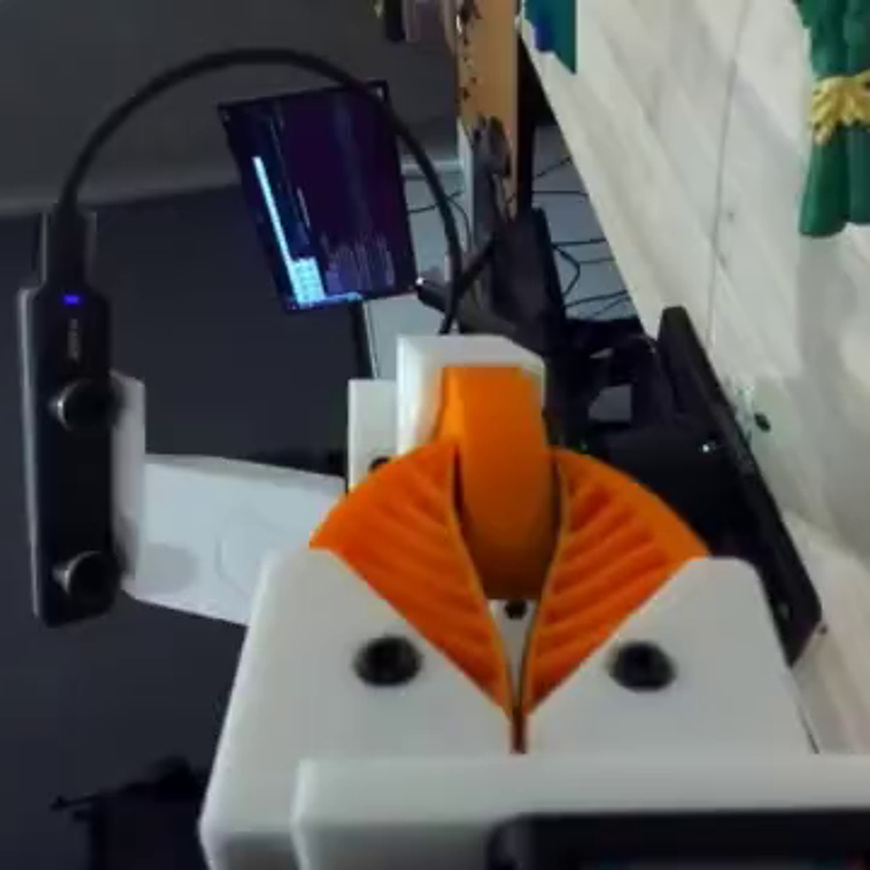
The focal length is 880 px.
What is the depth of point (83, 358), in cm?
32.1
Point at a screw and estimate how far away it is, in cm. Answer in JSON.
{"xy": [390, 656], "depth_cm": 14.2}
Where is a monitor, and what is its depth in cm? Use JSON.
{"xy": [315, 143], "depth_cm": 203.3}
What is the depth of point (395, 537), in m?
0.17
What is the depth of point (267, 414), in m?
3.15
